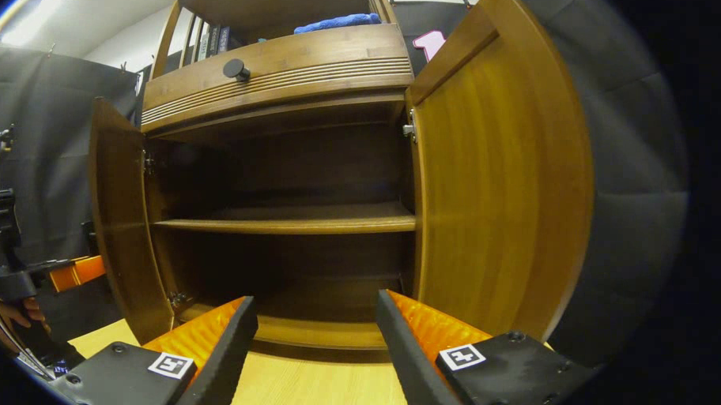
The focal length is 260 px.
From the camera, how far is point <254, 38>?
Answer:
Around 71.5 cm
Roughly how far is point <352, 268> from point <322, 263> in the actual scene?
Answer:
Around 9.8 cm
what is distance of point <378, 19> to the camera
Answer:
Around 37.5 cm
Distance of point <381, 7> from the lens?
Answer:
Around 41.6 cm
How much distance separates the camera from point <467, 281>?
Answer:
Around 21.7 cm
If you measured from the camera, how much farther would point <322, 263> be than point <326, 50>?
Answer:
Around 42.4 cm
